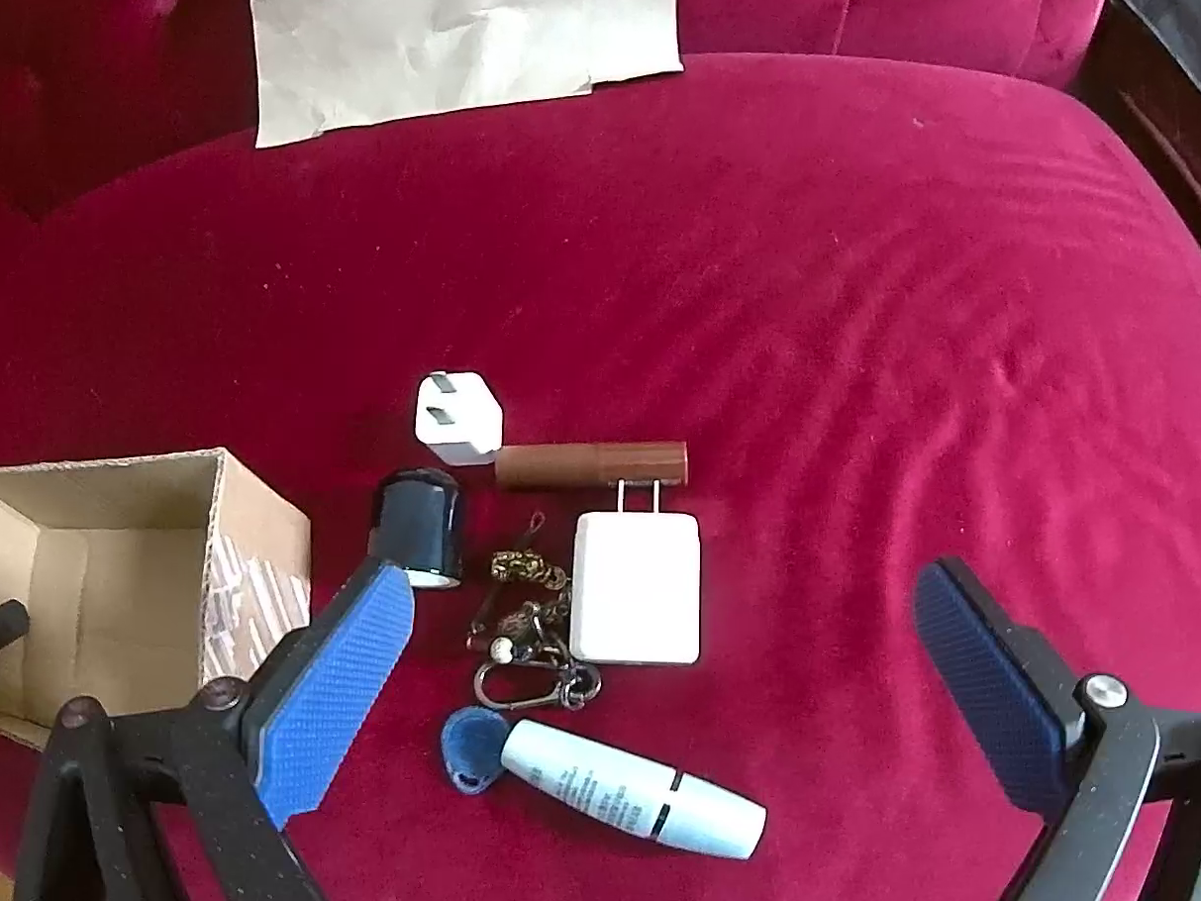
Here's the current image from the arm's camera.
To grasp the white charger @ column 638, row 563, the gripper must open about 41 millimeters.
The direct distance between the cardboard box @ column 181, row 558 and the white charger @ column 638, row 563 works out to 204 millimeters.
